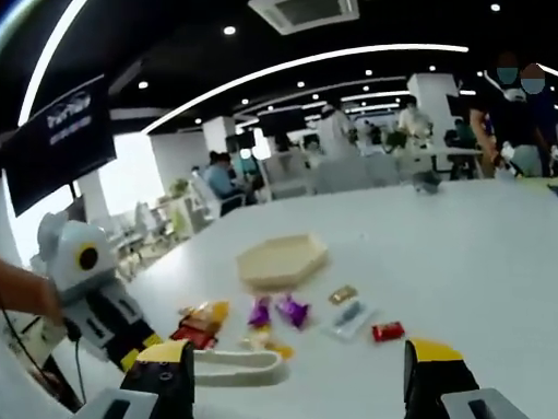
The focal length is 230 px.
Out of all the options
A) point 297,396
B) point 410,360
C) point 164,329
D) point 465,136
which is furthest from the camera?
point 465,136

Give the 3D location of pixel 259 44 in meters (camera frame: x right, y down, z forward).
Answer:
(-0.378, -2.655, 3.007)

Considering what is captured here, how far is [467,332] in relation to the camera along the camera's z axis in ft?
0.617

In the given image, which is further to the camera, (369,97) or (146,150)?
(369,97)

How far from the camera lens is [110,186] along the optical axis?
13.150 ft

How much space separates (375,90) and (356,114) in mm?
957

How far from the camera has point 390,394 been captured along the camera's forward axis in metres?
0.159

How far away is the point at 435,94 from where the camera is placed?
13.391 ft

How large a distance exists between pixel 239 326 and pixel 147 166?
18.871 feet

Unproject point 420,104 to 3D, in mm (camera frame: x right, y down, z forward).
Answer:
(3245, -2612, 4322)

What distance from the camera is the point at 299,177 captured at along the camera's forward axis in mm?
2309

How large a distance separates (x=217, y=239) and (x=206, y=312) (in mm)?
499

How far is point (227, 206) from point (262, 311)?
225.6 centimetres

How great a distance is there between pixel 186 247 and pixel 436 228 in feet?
2.798

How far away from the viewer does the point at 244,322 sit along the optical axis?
0.349m

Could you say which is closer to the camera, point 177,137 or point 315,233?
point 315,233

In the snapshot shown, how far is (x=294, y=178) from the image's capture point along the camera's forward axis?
2322 mm

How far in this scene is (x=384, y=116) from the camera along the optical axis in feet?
18.245

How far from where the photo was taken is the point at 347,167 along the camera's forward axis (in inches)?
49.03

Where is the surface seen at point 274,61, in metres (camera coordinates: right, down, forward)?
(-0.146, -2.790, 3.719)

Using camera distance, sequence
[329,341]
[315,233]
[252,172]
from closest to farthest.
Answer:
[329,341]
[315,233]
[252,172]

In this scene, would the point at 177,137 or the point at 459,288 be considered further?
the point at 177,137

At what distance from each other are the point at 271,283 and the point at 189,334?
0.183 metres
